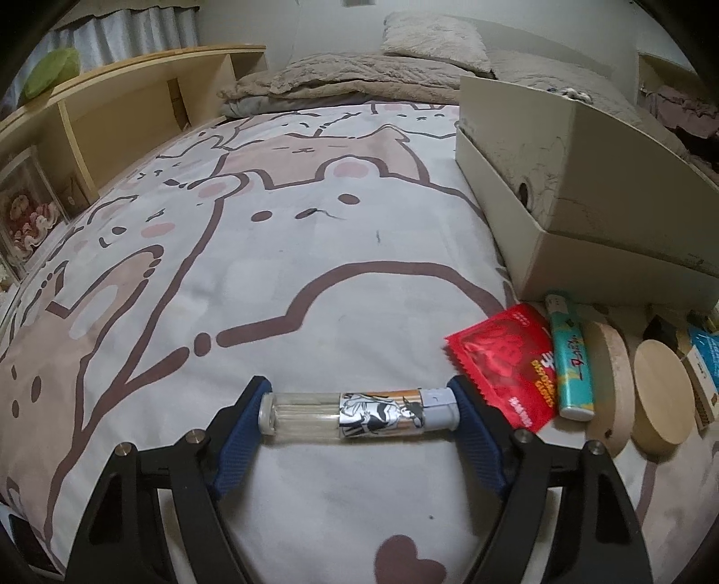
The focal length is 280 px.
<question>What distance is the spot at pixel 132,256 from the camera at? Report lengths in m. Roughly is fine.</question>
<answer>Around 0.20 meters.</answer>
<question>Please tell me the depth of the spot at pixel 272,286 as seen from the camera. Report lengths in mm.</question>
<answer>160 millimeters from the camera.</answer>
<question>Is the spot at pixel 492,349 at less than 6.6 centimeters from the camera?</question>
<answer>No</answer>
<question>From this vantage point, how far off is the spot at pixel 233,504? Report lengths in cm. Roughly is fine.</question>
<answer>The depth is 8 centimeters.</answer>
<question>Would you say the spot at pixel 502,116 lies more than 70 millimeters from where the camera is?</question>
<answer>Yes</answer>
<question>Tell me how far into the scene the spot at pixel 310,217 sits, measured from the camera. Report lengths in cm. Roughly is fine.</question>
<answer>It's about 22 centimeters away.</answer>
